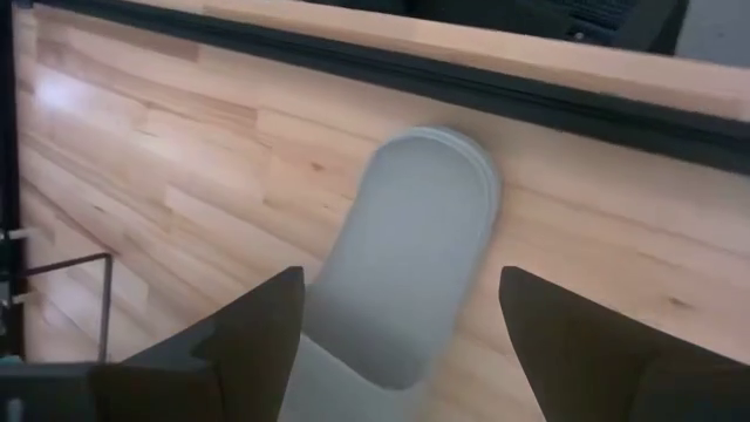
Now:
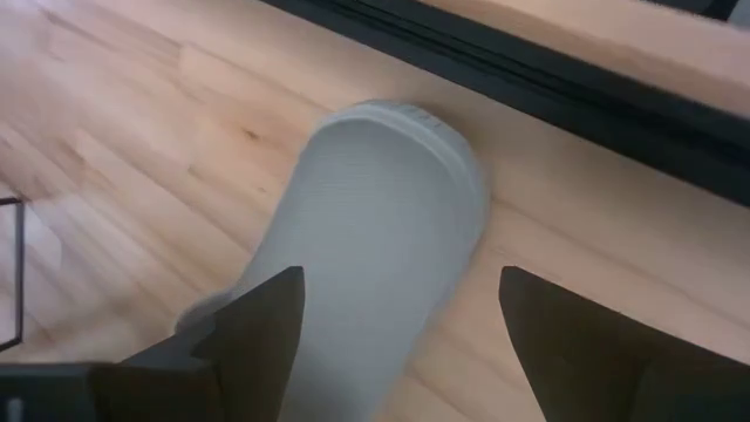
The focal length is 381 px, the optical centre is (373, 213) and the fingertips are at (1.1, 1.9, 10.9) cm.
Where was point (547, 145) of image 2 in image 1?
[549, 144]
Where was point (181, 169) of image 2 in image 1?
[257, 203]
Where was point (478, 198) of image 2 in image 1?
[495, 186]
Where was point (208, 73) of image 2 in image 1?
[279, 127]
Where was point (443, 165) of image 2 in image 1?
[470, 164]
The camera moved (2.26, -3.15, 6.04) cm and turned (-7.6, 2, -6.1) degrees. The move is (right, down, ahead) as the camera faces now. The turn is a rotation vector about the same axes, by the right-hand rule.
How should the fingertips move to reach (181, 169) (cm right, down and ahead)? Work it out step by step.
In image 1: (257, 203)
Lens distortion: small
Corrected for the turn = (257, 203) rotated by (7.6, -2, 6.1) degrees = (245, 138)
Disparity in x = 245 − 181 = 64 px
Pixels from centre = 245 − 373 = -128 px
Depth = (focal length × move right − pixels from centre × move ahead) / disparity = (381 × 2.26 − (-128) × 6.04) / 64 = (861.06 − (-773.12)) / 64 = 1634.18 / 64 = 25.5 cm
Right of the camera = (x − centre x) × depth / focal length = (181 − 373) × 25.5 / 381 = -12.9 cm
Down from the camera = (y − centre y) × depth / focal length = (169 − 213) × 25.5 / 381 = -2.9 cm
From the fingertips = (right, down, depth) − fingertips = (-12.9, -2.9, 25.5) − (1.1, 1.9, 10.9) = (-14.0, -4.8, 14.6) cm
Between the fingers? no
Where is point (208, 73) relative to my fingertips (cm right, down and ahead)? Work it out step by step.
In image 1: (279, 127)
Lens distortion: small
Corrected for the turn = (279, 127) rotated by (7.6, -2, 6.1) degrees = (273, 60)
Disparity in x = 273 − 208 = 65 px
Pixels from centre = 273 − 373 = -100 px
Depth = (focal length × move right − pixels from centre × move ahead) / disparity = (381 × 2.26 − (-100) × 6.04) / 65 = (861.06 − (-604)) / 65 = 1465.06 / 65 = 22.5 cm
Right of the camera = (x − centre x) × depth / focal length = (208 − 373) × 22.5 / 381 = -9.7 cm
Down from the camera = (y − centre y) × depth / focal length = (73 − 213) × 22.5 / 381 = -8.3 cm
From the fingertips = (right, down, depth) − fingertips = (-9.7, -8.3, 22.5) − (1.1, 1.9, 10.9) = (-10.8, -10.2, 11.6) cm
Between the fingers? no
